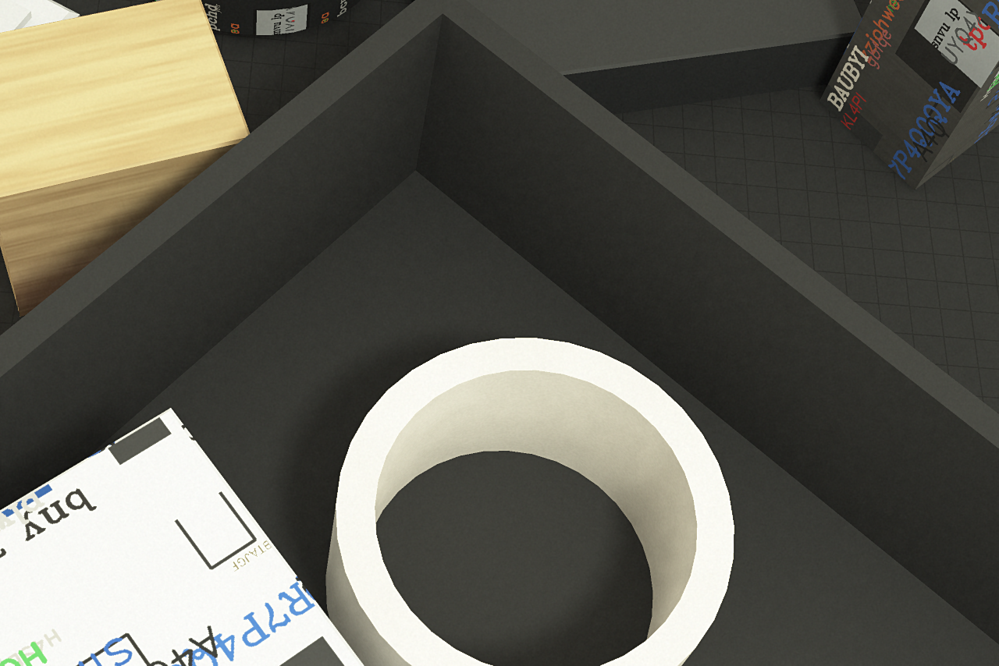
Query: Which is further into the scene, the spot at pixel (306, 419) or the spot at pixel (233, 518)? Format: JSON
Result: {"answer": "spot at pixel (306, 419)"}
Query: In this picture, how far from the camera is the spot at pixel (588, 246)? (Unit: inches) Format: JSON
Result: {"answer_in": 18.0}
Query: Camera-to-spot at pixel (194, 346) range? (Unit: inches) Format: JSON
Result: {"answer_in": 17.6}
